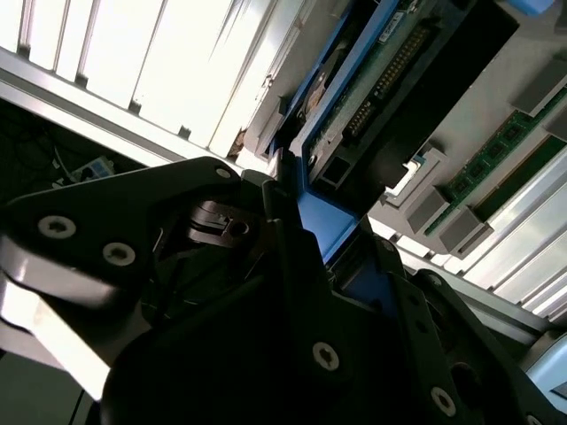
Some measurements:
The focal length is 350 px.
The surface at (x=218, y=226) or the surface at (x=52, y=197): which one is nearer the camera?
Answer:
surface at (x=52, y=197)
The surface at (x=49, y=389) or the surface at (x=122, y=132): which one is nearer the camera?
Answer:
surface at (x=122, y=132)
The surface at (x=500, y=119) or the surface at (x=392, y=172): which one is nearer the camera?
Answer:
surface at (x=392, y=172)
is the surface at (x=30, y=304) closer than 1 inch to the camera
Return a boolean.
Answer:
false
